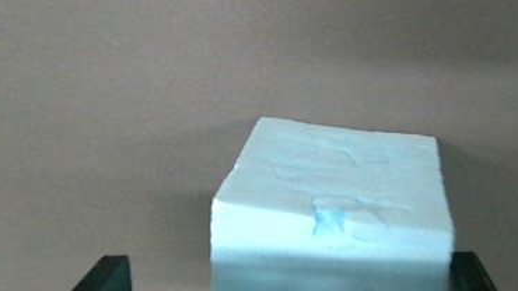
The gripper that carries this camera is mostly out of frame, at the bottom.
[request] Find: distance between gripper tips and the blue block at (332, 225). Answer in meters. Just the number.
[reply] 0.051
